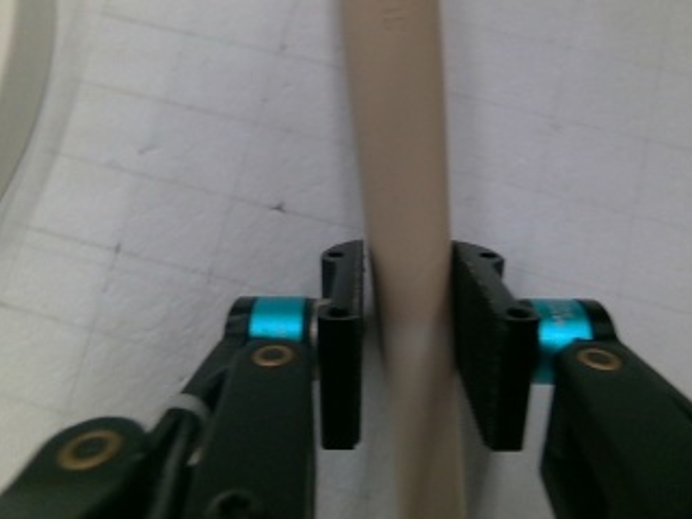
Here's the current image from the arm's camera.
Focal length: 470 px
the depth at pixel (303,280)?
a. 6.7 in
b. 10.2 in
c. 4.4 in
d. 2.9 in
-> c
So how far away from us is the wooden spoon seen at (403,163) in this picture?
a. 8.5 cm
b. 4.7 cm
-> a
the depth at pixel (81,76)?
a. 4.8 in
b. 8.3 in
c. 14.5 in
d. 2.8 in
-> a
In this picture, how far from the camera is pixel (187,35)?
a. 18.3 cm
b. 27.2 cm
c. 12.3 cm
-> c
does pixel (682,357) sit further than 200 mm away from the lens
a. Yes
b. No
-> b
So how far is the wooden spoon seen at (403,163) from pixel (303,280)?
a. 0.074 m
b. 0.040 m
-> b
